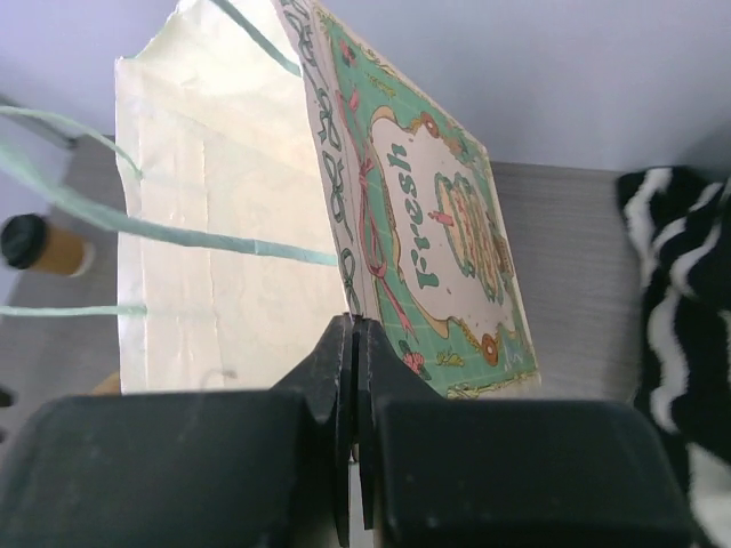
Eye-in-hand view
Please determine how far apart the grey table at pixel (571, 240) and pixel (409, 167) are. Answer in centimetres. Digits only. 31.9
